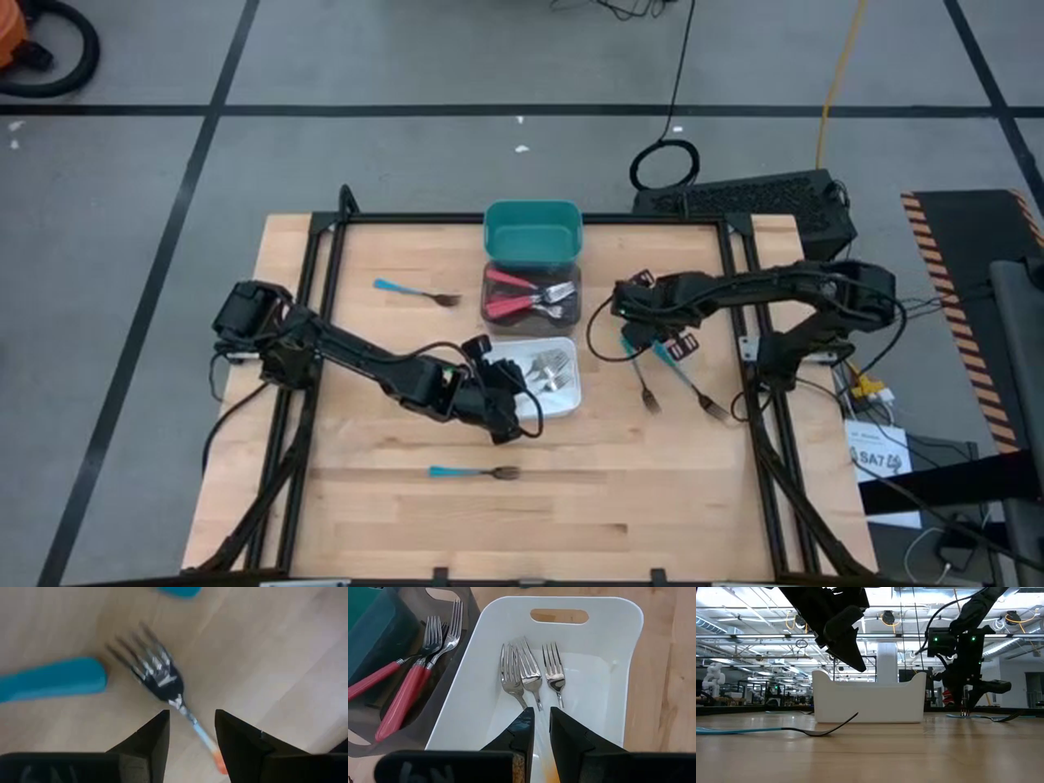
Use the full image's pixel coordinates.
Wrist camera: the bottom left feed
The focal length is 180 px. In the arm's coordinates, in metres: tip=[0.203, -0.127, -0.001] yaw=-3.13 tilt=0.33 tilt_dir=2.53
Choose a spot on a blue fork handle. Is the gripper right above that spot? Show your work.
Blue fork handle: pixel (52, 679)
Going straight down, the gripper lands at: (187, 707)
Offset right in the image ≈ -0.069 m
Offset up in the image ≈ 0.033 m
Image right, in the arm's axes = (cos(yaw), sin(yaw)) = (cos(-3.13), sin(-3.13)) = (-1.000, -0.012)
Image up, in the arm's axes = (-sin(yaw), cos(yaw)) = (0.012, -1.000)
Move = offset right * image right + offset up * image up = -0.069 * (-1.000, -0.012) + 0.033 * (0.012, -1.000) = (0.069, -0.032) m
New position = tip + move = (0.203, -0.127) + (0.069, -0.032) = (0.272, -0.159) m
Length of the move = sqrt(0.069^2 + (-0.032)^2) = 0.076 m
Lined up (within 0.02 m)? 0.076 >= 0.02, so no
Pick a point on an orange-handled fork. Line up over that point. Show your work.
Orange-handled fork: pixel (160, 679)
Going straight down, the gripper lands at: (187, 707)
Offset right in the image ≈ -0.018 m
Offset up in the image ≈ 0.024 m
Image right, in the arm's axes = (cos(yaw), sin(yaw)) = (cos(-3.13), sin(-3.13)) = (-1.000, -0.012)
Image up, in the arm's axes = (-sin(yaw), cos(yaw)) = (0.012, -1.000)
Move = offset right * image right + offset up * image up = -0.018 * (-1.000, -0.012) + 0.024 * (0.012, -1.000) = (0.018, -0.024) m
New position = tip + move = (0.203, -0.127) + (0.018, -0.024) = (0.221, -0.151) m
Length of the move = sqrt(0.018^2 + (-0.024)^2) = 0.030 m
Lined up before moving (within 0.02 m)? 0.030 >= 0.02, so no
